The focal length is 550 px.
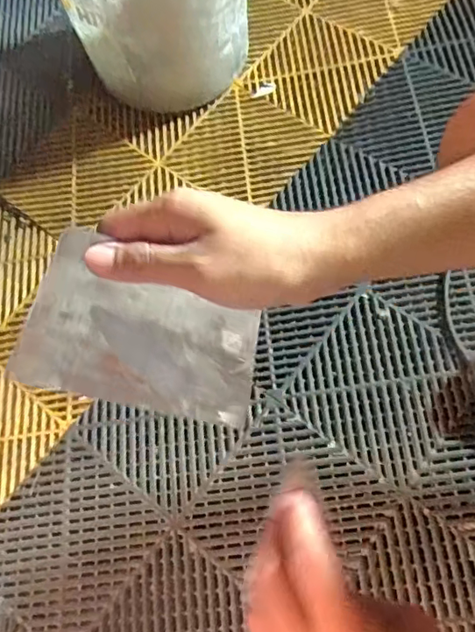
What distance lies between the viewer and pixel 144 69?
2.726ft

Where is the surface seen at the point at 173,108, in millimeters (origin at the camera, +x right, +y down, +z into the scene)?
(-100, -327, 907)

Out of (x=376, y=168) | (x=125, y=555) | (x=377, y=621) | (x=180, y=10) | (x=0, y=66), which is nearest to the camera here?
(x=377, y=621)

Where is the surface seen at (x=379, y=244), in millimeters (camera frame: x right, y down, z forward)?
(75, -36, 287)

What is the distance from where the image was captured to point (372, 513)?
24.76 inches

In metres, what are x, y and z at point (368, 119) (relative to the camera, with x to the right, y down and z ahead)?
(0.204, -0.300, 0.861)

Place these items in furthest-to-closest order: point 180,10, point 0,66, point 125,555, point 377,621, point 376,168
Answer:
point 0,66 > point 376,168 > point 180,10 > point 125,555 > point 377,621

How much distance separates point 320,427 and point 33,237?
1.678ft

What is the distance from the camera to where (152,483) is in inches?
26.76

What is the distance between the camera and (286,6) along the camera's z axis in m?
0.965

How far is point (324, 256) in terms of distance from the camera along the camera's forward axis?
0.280m

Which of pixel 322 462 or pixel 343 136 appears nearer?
pixel 322 462

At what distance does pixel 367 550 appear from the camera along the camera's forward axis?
613 mm

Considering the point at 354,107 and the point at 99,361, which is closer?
the point at 99,361

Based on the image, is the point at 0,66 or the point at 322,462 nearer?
the point at 322,462

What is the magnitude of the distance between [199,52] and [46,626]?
78.2 cm

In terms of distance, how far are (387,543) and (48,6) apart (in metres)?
1.007

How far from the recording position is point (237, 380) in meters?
0.338

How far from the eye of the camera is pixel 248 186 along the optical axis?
845 millimetres

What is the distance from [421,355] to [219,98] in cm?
51.9

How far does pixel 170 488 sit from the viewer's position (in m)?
0.674

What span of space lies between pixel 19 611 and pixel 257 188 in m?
0.643

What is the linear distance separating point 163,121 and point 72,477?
55.4 cm
